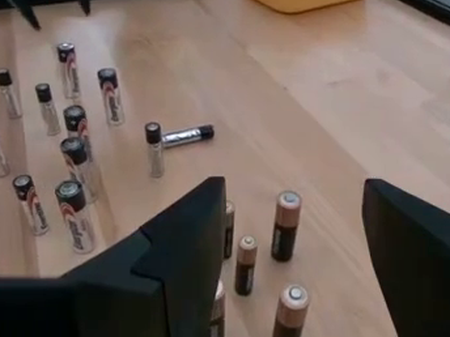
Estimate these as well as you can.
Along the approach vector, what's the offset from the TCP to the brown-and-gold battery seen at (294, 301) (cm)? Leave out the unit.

5.0

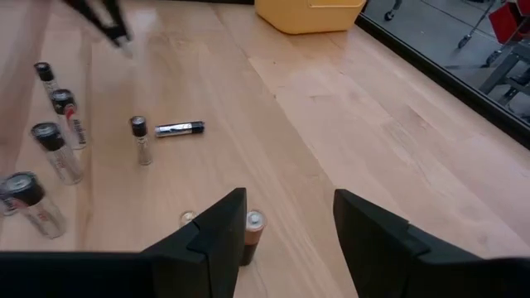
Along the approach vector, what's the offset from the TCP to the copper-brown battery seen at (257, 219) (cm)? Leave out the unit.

2.8

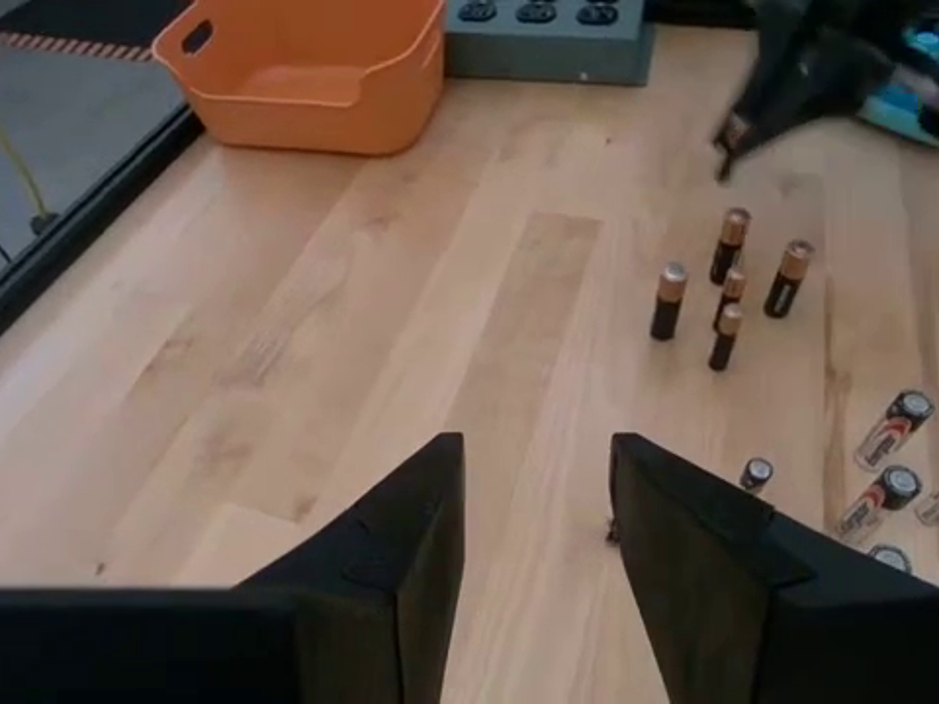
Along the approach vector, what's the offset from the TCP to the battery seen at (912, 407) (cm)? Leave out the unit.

14.5

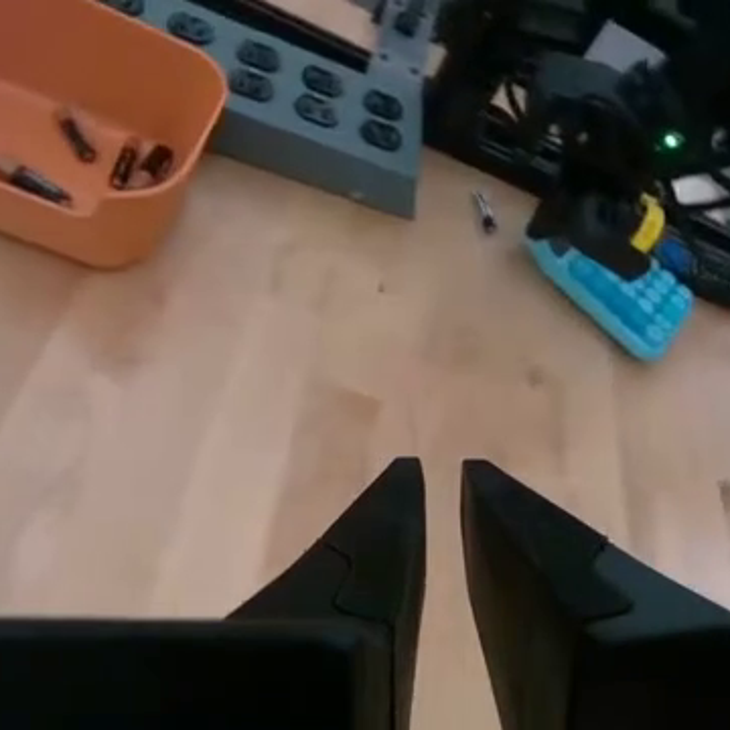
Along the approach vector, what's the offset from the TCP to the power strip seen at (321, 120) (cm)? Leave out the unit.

42.1

